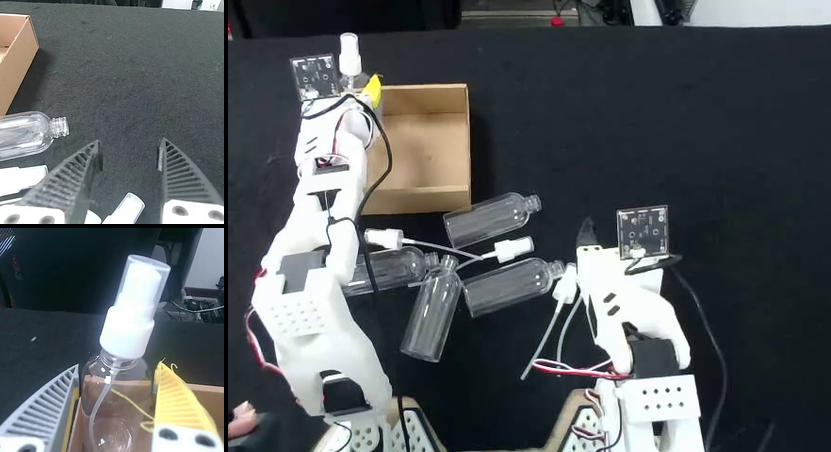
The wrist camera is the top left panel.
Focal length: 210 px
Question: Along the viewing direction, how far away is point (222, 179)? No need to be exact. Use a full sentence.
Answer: The depth of point (222, 179) is 19 cm.

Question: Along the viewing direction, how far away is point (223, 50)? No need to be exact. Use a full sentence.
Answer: The depth of point (223, 50) is 30 cm.

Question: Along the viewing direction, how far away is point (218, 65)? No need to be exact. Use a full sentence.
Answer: The depth of point (218, 65) is 28 cm.

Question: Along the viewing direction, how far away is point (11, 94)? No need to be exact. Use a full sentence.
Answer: The depth of point (11, 94) is 25 cm.

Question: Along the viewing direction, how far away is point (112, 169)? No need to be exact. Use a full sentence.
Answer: The depth of point (112, 169) is 20 cm.

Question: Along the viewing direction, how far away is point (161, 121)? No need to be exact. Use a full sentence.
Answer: The depth of point (161, 121) is 23 cm.

